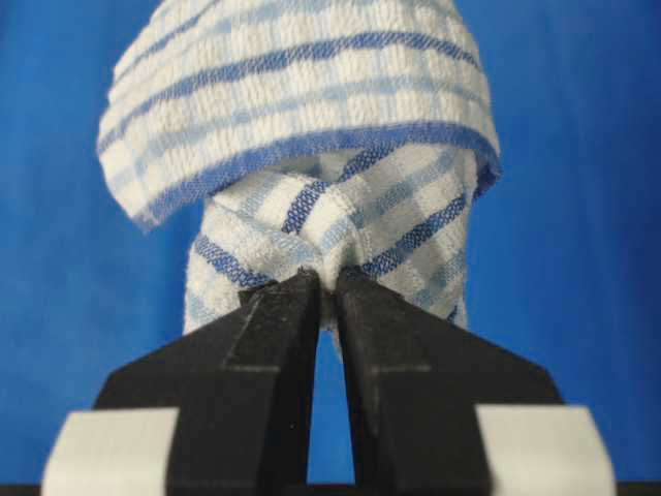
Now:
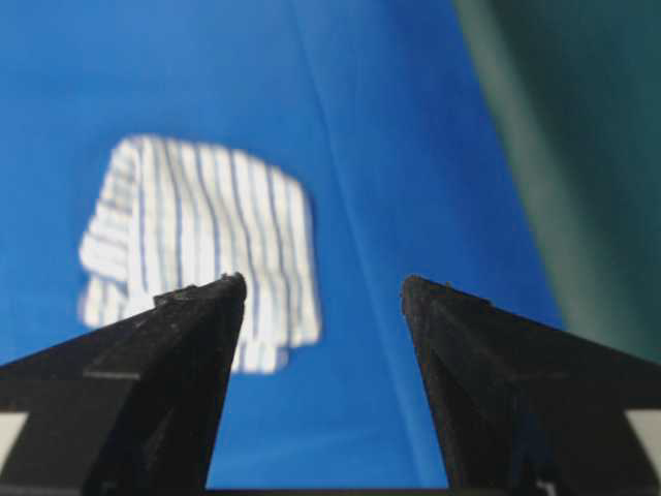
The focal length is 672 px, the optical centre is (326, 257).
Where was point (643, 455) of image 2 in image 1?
on the gripper
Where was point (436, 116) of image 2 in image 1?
out of view
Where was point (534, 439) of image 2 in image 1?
on the gripper
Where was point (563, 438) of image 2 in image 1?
on the gripper
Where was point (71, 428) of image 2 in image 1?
on the gripper
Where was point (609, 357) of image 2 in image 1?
on the gripper
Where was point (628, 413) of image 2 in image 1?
on the gripper
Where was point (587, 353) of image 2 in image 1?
on the gripper
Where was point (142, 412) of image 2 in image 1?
on the gripper
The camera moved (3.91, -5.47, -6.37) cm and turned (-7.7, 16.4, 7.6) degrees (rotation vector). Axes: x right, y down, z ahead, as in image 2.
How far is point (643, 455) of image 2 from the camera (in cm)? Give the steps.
Match in image 1: it moves with the camera, so can't triangulate
Depth by eye ≈ 7.6 cm
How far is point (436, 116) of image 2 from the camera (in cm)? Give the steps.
Match in image 1: out of view, so can't triangulate
Depth by eye ≈ 59.1 cm
